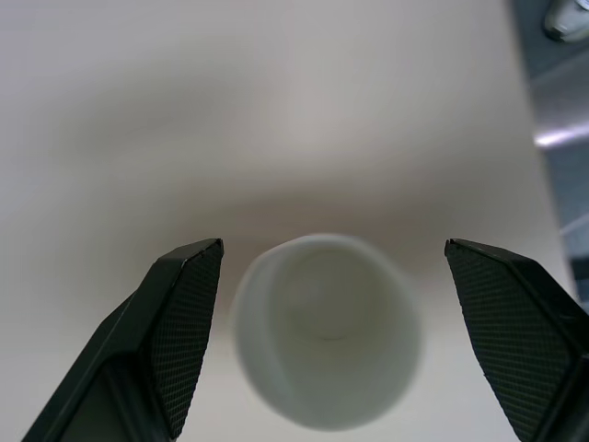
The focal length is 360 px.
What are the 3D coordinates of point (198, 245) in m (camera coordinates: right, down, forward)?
(-0.026, 0.006, 0.095)

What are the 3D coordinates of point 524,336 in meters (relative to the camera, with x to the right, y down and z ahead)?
(0.044, 0.022, 0.069)

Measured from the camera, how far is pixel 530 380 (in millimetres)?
67

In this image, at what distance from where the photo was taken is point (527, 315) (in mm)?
68

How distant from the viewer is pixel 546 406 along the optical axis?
63mm

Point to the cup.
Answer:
(327, 342)

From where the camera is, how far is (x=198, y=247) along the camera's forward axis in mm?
91

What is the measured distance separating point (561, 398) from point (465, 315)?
34mm

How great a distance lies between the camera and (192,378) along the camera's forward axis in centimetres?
7.7

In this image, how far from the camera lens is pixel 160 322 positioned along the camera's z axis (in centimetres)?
6.2

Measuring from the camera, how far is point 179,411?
70 millimetres

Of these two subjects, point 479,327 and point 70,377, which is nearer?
point 70,377

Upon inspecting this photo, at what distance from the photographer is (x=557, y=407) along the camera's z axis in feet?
0.20
